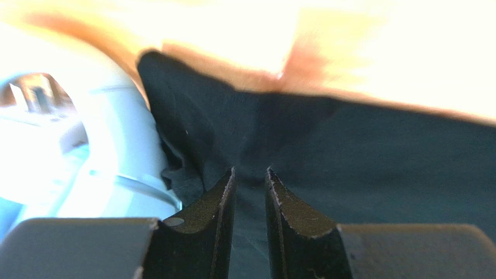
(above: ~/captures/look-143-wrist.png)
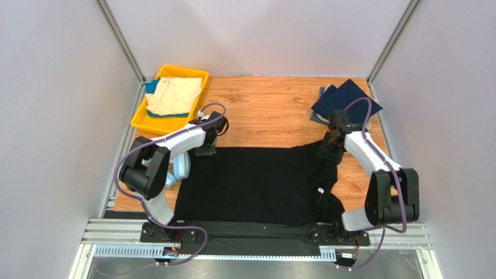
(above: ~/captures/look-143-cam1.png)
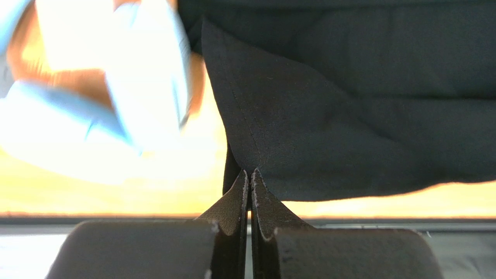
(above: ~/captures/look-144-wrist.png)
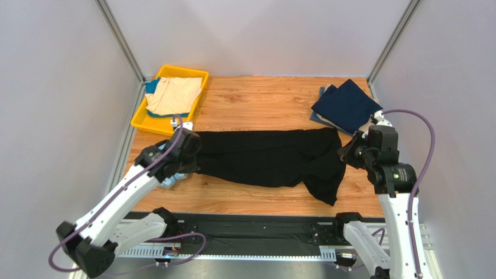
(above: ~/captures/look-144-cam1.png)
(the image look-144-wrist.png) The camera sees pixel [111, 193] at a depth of 12.1 inches.
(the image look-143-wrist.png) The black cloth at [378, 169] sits 5.6 inches from the camera.
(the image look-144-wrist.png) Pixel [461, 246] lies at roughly 14.7 inches from the camera.
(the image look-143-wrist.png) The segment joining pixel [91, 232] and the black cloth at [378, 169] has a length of 5.7 inches.
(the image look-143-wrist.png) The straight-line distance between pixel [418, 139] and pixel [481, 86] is 1.4 inches.
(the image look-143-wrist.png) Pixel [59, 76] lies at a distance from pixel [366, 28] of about 6.1 inches.
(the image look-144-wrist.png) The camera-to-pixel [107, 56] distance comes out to 8.5 inches.
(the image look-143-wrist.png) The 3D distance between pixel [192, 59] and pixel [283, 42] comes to 2.2 inches.
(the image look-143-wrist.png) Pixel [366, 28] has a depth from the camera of 4.8 inches.
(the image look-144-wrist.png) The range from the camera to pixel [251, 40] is 10.7 inches.
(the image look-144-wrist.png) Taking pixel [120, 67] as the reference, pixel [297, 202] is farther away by 5.8 inches.
